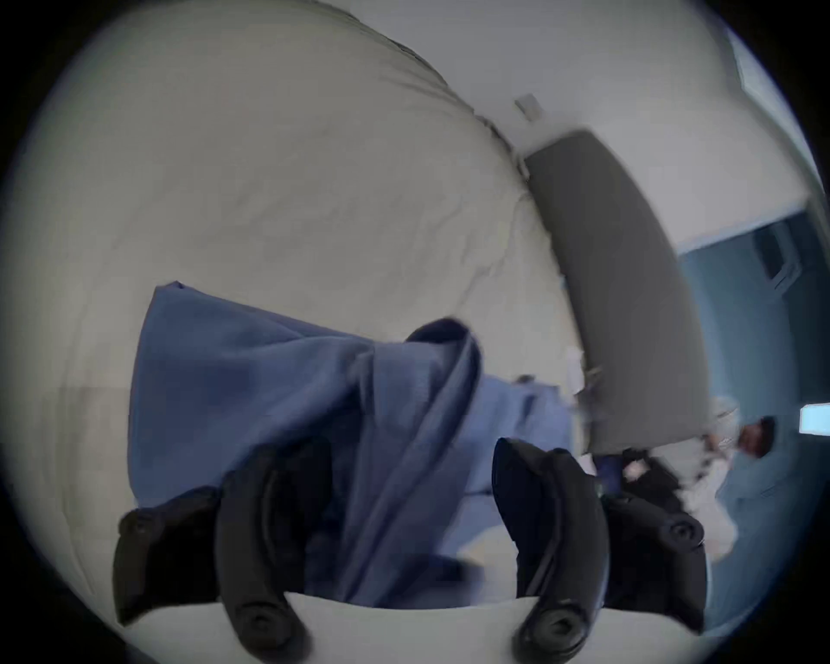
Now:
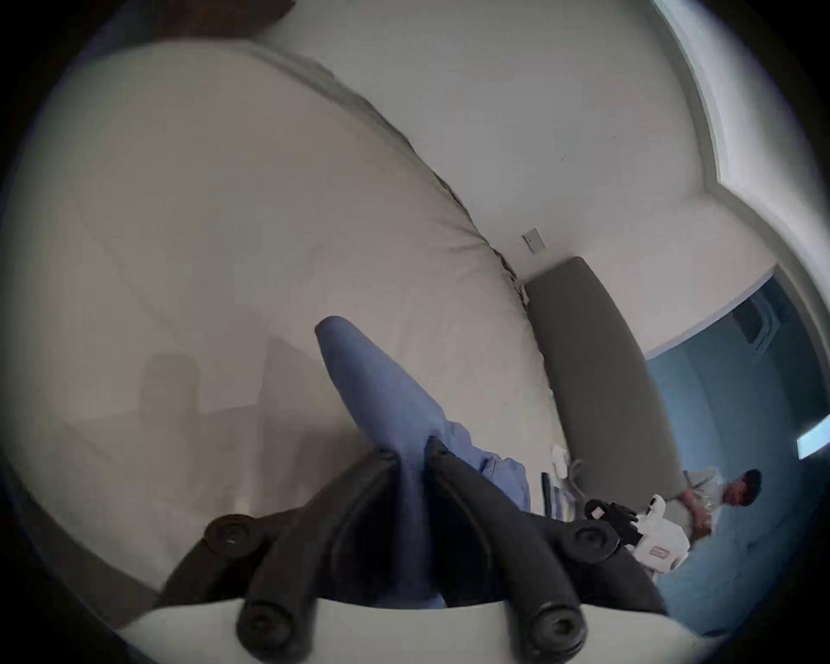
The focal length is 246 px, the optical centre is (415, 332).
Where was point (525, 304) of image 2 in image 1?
[526, 179]
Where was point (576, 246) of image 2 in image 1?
[584, 117]
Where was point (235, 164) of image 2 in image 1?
out of view
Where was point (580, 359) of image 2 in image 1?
[595, 242]
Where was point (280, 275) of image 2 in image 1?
out of view
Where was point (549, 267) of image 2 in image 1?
[552, 142]
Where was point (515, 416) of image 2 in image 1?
[512, 294]
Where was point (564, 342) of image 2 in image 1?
[575, 221]
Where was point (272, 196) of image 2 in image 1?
out of view
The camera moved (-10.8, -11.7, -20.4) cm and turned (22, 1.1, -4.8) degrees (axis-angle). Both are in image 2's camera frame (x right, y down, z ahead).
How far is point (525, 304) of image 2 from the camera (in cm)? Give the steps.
Same point in image 1: (526, 179)
Lens distortion: too large to triangulate
Depth ≈ 145.0 cm
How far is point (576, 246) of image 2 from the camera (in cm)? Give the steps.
Same point in image 1: (584, 117)
Lens distortion: too large to triangulate
Depth ≈ 134.0 cm
